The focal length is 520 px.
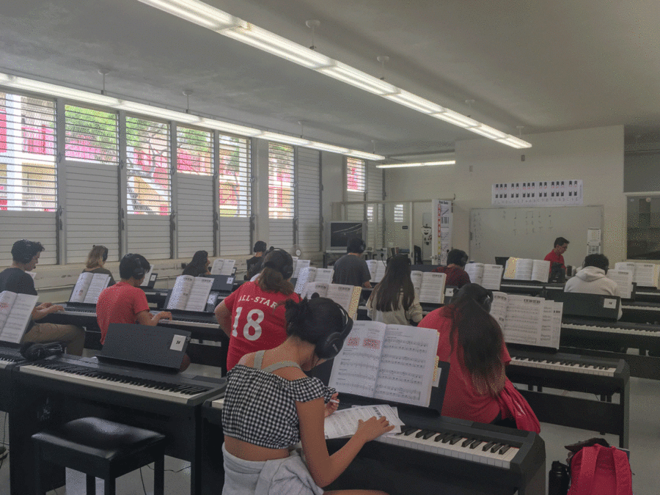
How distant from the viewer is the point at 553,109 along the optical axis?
8.06 metres

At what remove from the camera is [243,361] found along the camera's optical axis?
1.82 metres

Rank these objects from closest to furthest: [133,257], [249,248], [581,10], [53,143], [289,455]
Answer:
[289,455] → [133,257] → [581,10] → [53,143] → [249,248]

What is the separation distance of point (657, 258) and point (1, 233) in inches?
412

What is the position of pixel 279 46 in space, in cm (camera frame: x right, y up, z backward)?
(-39, 156, -405)

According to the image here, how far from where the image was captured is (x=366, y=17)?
15.1 ft

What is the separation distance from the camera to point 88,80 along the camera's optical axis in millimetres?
6523

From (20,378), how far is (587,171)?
9658 mm

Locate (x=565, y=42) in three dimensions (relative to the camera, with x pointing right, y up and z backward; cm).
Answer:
(233, 203, -518)

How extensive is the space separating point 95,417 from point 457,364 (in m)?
2.05

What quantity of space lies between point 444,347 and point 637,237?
8825 millimetres

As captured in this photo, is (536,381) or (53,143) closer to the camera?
(536,381)

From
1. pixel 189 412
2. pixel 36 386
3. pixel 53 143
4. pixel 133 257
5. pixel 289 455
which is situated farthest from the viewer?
pixel 53 143

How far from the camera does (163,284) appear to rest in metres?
8.29

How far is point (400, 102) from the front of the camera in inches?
231

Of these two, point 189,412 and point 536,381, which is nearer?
point 189,412

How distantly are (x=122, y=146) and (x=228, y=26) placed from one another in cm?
476

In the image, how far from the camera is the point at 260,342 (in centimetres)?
288

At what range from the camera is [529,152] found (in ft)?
33.7

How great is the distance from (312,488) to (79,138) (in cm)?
692

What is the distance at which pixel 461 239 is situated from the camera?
11.0 m

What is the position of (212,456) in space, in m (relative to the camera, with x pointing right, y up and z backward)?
(-0.55, -0.97, -2.42)

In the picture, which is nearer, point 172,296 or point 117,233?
point 172,296
